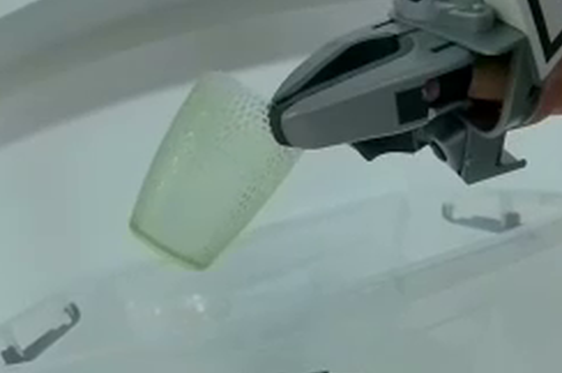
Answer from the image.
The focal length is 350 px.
**Is the green cup more than 3.1 centimetres wide, edge to edge?**
yes

**How far from the camera would you say the green cup is?**
18.5 centimetres

